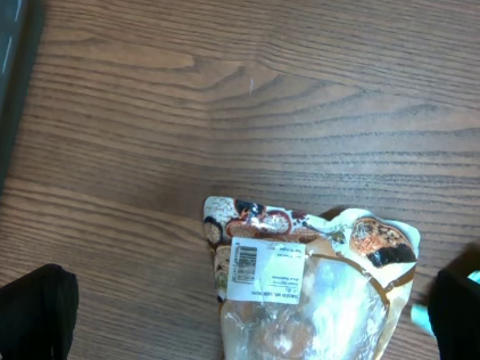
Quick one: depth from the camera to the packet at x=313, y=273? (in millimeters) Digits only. 249
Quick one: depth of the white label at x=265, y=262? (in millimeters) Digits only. 240
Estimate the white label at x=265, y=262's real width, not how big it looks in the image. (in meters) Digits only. 0.047
